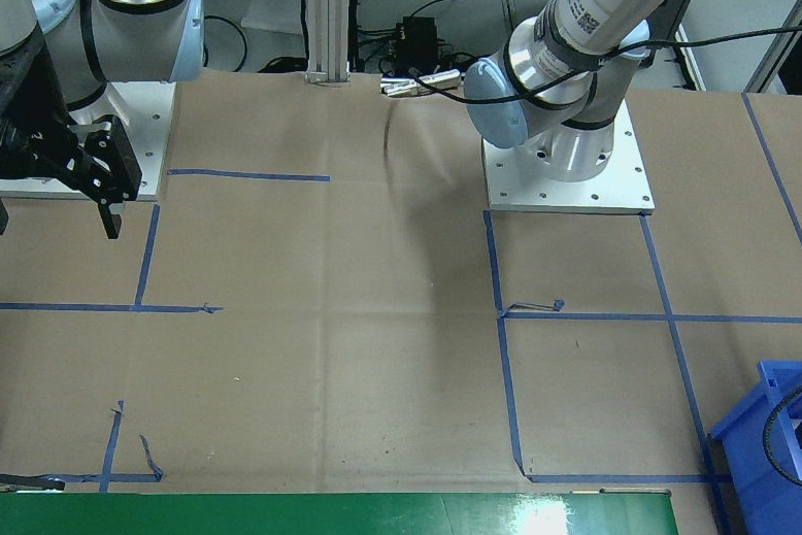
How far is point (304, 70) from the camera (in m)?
1.17
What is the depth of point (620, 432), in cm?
90.5
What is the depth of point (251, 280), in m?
0.99
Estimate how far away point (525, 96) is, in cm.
87.1
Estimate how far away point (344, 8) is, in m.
1.08
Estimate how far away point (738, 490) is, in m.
0.86
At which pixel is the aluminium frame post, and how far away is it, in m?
(327, 15), 1.089 m
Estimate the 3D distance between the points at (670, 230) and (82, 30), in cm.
86.1
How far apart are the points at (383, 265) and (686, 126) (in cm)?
59.4
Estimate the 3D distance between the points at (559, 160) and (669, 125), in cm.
26.2
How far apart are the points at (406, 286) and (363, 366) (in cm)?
14.4
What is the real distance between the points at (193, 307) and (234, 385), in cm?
13.5
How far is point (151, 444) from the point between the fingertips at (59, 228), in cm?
34.5
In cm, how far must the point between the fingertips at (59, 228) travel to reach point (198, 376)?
34.6
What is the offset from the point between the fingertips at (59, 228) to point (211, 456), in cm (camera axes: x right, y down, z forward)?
6.3, 22.0, 27.2
